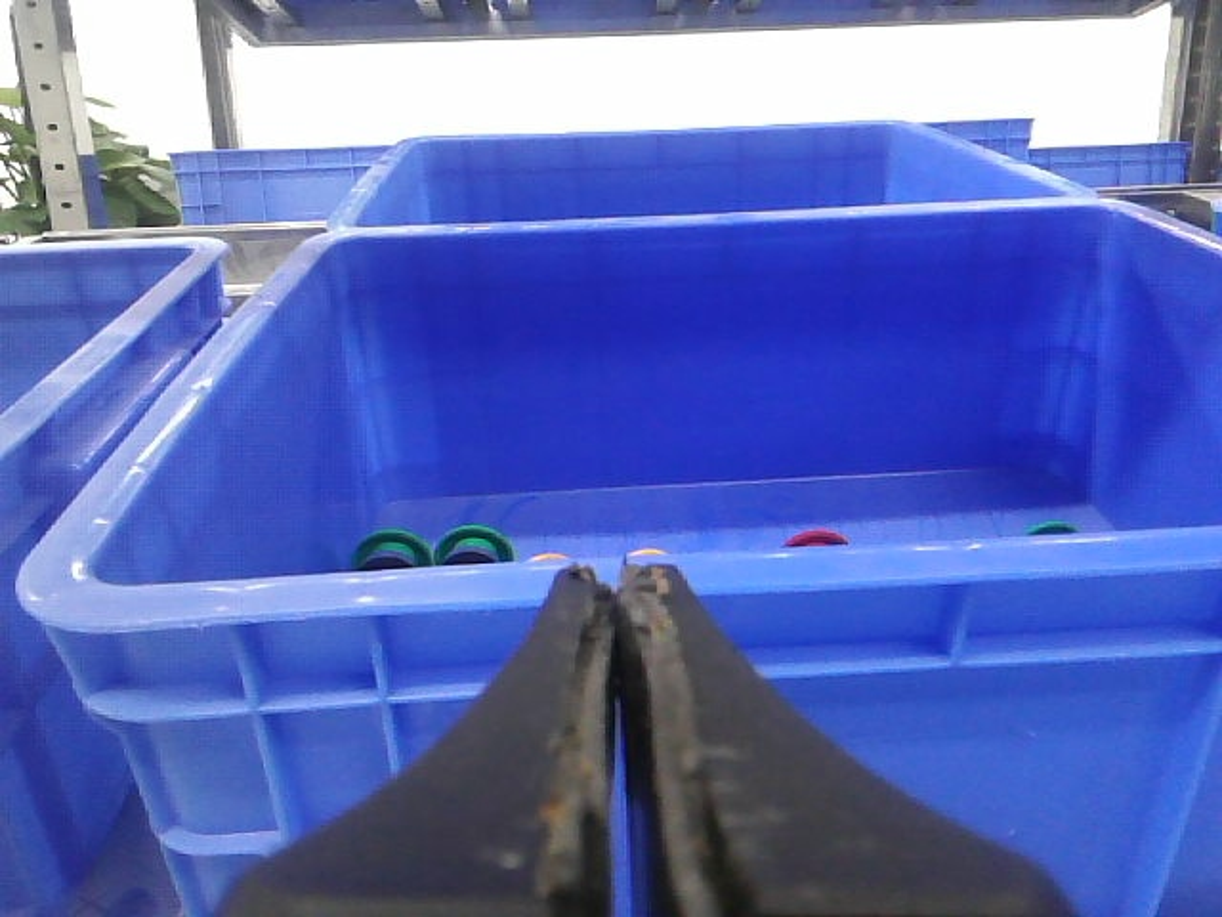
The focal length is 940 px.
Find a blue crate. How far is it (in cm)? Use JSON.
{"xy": [562, 176], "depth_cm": 77.1}
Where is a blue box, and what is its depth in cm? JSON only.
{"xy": [927, 381], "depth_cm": 53.1}
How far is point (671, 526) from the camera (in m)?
0.51
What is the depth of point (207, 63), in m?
2.05
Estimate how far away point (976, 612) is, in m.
0.22
